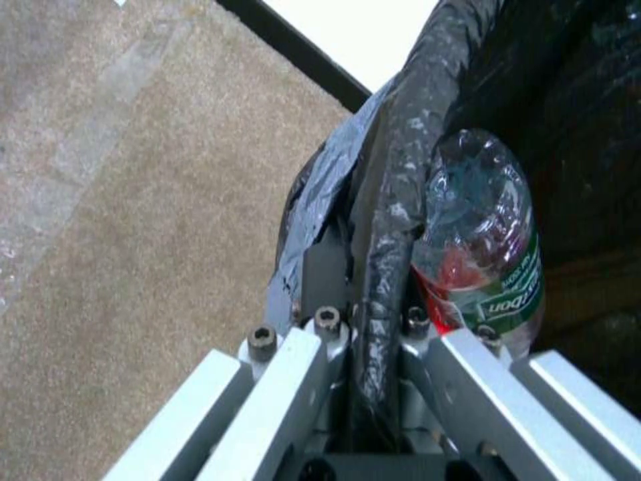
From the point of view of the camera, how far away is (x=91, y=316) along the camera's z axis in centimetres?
37.4

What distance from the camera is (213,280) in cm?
44.6

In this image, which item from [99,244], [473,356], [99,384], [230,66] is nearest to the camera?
[473,356]

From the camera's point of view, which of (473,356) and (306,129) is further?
(306,129)

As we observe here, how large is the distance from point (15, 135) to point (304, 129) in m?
0.40

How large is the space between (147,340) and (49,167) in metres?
0.20

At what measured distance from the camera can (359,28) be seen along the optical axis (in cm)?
54.7

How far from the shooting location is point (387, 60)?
0.57 meters

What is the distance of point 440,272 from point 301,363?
0.319ft

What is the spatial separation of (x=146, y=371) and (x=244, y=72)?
1.269ft

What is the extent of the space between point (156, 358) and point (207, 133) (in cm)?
25.6

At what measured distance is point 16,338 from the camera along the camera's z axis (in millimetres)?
341

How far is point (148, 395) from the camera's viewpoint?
14.88 inches

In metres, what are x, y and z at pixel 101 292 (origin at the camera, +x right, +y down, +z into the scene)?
(-0.261, 0.048, 0.386)

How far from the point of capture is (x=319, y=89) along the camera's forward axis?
631 millimetres

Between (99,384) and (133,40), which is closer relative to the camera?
(99,384)

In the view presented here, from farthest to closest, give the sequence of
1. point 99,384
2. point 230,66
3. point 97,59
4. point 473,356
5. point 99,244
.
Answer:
point 230,66, point 97,59, point 99,244, point 99,384, point 473,356

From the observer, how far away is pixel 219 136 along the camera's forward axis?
510mm

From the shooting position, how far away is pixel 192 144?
0.49 m

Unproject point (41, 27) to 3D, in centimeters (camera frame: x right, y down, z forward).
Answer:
(-37.5, -21.4, 43.6)

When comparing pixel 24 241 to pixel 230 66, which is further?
pixel 230 66

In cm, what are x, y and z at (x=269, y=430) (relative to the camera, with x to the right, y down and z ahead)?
(-1.0, 2.8, 6.3)

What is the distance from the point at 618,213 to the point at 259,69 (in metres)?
0.53
